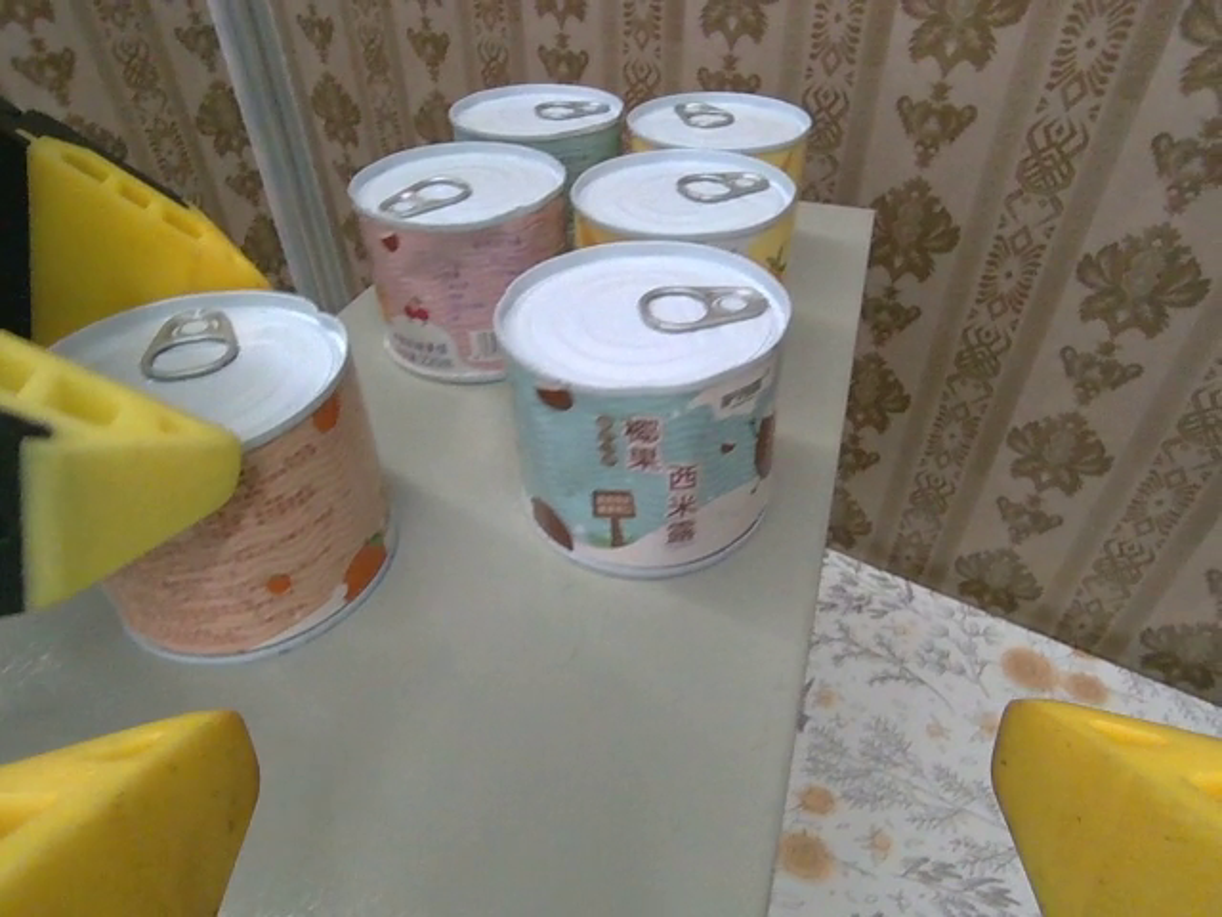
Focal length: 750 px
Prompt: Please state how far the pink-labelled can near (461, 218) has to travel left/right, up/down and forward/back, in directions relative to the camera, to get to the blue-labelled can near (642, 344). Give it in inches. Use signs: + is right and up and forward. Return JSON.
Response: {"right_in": 2.2, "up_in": -2.0, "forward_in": -2.3}

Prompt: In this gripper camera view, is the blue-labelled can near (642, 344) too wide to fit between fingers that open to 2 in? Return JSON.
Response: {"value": true}

